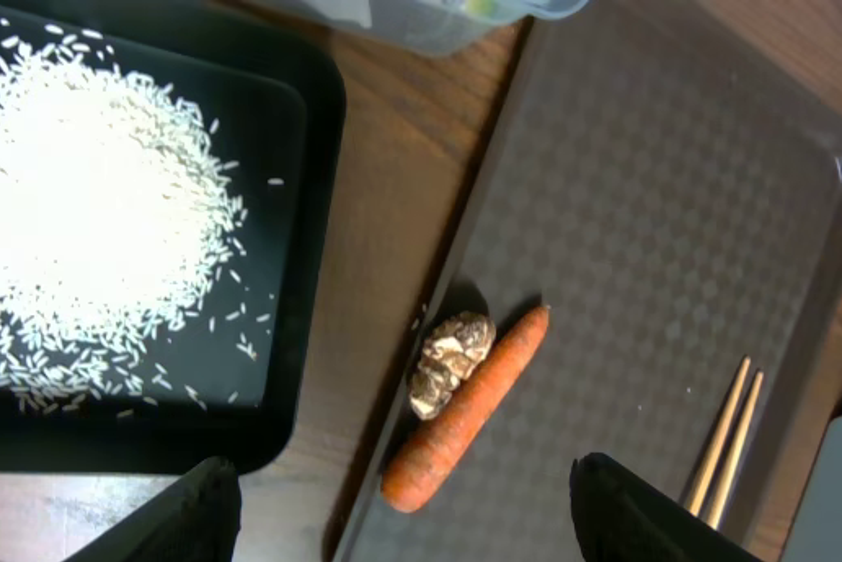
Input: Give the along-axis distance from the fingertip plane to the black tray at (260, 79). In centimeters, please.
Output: Roughly 19.3 centimeters ahead of the tips.
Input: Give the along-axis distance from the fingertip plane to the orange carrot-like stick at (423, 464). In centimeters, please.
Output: Roughly 13.2 centimeters ahead of the tips.
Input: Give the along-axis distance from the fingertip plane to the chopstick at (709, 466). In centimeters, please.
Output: Roughly 21.0 centimeters ahead of the tips.
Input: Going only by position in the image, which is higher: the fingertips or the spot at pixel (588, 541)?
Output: The fingertips are higher in the image.
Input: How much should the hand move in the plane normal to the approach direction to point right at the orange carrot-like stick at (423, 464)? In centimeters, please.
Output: Shift 0.9 centimeters right and 12.2 centimeters down.
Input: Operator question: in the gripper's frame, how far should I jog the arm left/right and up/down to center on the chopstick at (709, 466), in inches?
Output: The alignment correction needed for the chopstick at (709, 466) in the gripper's own frame is 8.4 inches right and 7.8 inches down.
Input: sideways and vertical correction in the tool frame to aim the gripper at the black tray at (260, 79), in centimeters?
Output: It's 6.8 centimeters left and 5.4 centimeters up in the gripper's frame.
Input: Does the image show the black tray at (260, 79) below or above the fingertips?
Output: The black tray at (260, 79) appears above the fingertips in the image.
